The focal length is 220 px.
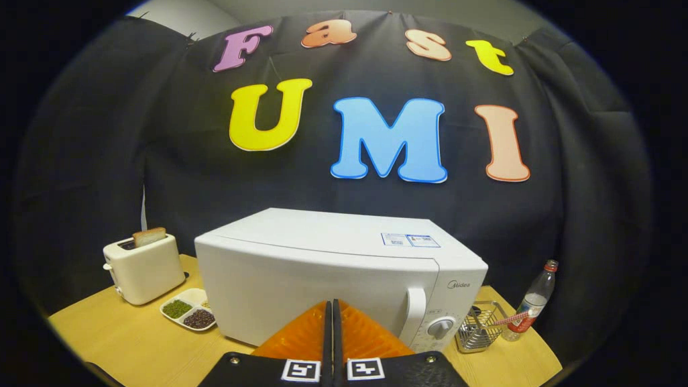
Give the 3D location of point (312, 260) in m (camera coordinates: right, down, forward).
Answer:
(-0.033, 0.080, 0.218)

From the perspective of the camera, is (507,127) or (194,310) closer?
(194,310)

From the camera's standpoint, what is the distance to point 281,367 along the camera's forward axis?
57 mm

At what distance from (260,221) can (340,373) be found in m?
0.329

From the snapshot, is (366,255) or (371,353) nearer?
(371,353)

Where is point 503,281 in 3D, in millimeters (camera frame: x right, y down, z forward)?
(539, 312, 528)

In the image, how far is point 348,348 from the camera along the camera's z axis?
0.266 ft

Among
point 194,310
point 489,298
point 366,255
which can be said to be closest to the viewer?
point 366,255

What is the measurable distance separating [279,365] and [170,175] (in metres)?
0.914

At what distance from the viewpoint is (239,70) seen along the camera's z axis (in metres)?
0.693

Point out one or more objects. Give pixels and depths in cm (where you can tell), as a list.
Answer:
- toaster (143, 270)
- microwave (328, 281): 21.7 cm
- sectioned dish (188, 310): 33.1 cm
- wooden table (120, 347)

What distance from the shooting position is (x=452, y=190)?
594 mm

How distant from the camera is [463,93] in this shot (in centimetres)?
58.7

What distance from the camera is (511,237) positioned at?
52.8 centimetres

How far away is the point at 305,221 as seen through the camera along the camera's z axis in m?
0.379

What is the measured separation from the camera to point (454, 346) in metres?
0.274

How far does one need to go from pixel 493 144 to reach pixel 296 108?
2.120 feet

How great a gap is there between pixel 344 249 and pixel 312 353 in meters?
0.172
